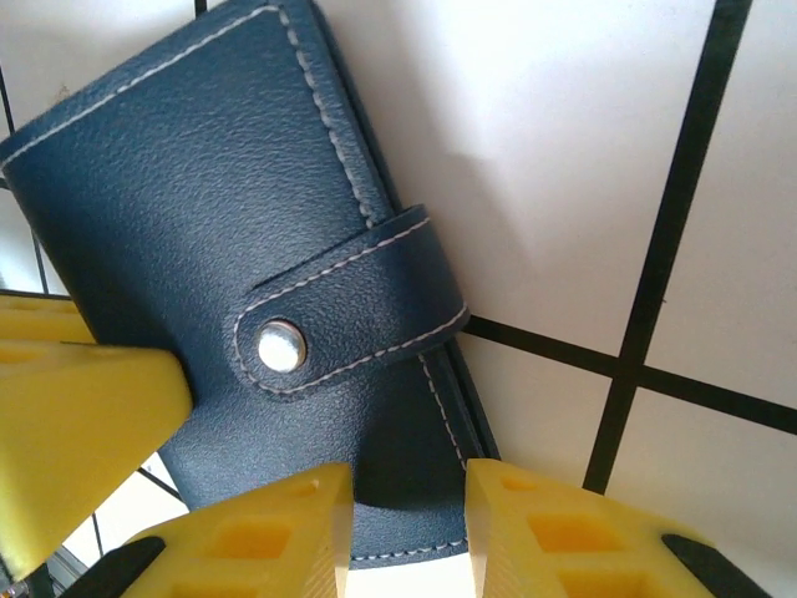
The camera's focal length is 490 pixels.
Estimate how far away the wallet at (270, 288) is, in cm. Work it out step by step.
Physical size ~ 10.5 cm
Opposite edges: (140, 55), (422, 560)
Size in pixels = sqrt((422 - 140)**2 + (560 - 55)**2) = 578 px
Distance from the camera = focal length * physical size / size in pixels = 490 * 10.5 / 578 = 8.9 cm
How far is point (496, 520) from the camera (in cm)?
6.7
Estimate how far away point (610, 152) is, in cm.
7.2
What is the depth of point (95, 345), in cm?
9.4
